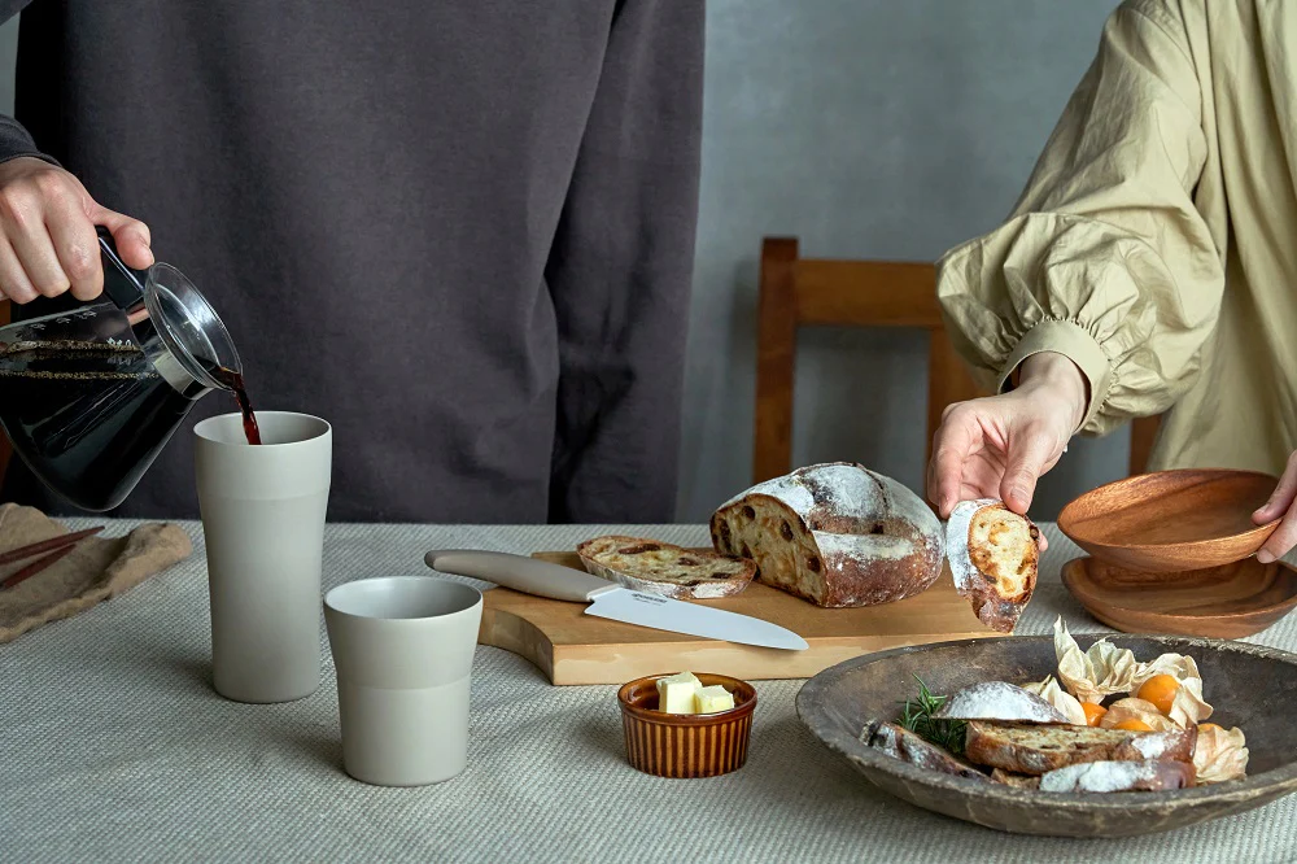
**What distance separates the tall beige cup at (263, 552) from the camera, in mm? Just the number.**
1115

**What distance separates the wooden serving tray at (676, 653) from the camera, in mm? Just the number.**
1179

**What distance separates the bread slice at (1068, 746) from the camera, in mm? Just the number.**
987

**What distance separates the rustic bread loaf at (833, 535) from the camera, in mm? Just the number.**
1264

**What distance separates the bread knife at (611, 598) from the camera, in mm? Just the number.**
1229

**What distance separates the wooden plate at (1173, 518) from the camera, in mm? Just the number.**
1376

